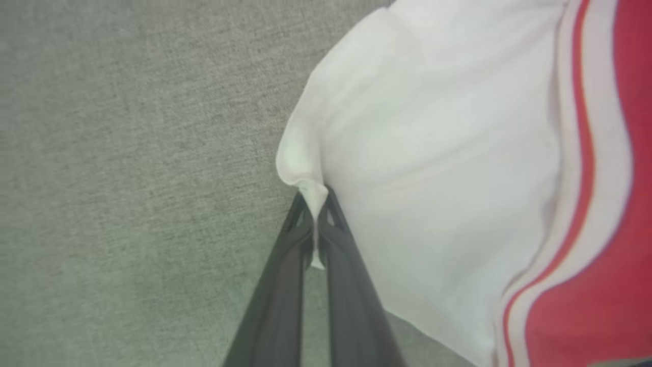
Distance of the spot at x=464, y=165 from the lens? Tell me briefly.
9.6 centimeters.
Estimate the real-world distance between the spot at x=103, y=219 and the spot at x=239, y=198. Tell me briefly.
6.3 centimeters
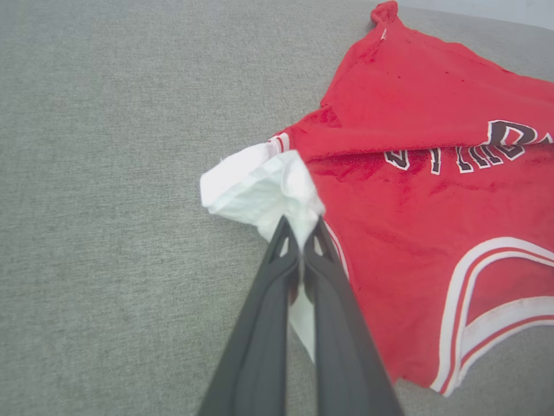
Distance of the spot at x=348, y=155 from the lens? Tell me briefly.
21.2 centimeters.
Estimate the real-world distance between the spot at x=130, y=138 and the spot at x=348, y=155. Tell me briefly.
15.8 centimeters
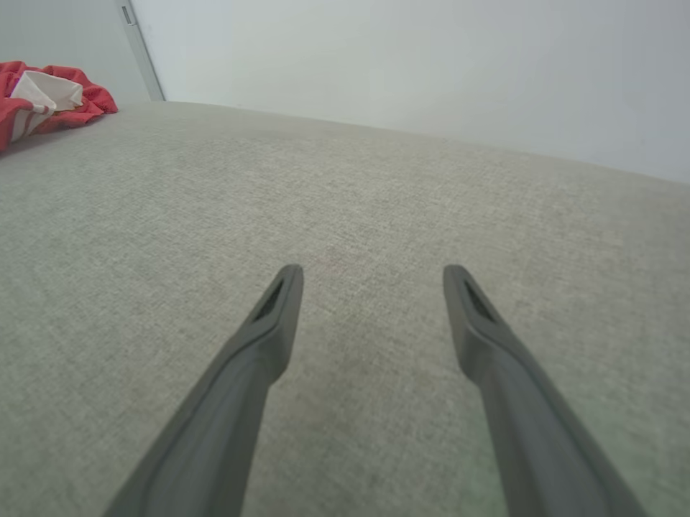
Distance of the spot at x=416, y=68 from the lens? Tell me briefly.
46.7 centimeters.
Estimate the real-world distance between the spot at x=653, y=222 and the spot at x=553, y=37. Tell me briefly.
31.0 centimeters
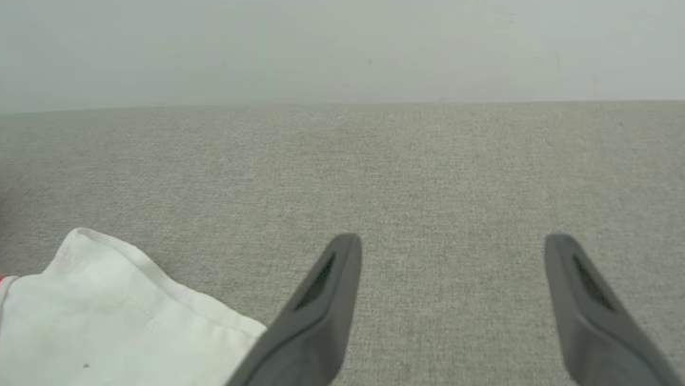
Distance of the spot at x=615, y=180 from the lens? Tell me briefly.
27.3 centimeters.
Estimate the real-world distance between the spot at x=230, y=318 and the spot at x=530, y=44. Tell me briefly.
47.8 centimeters
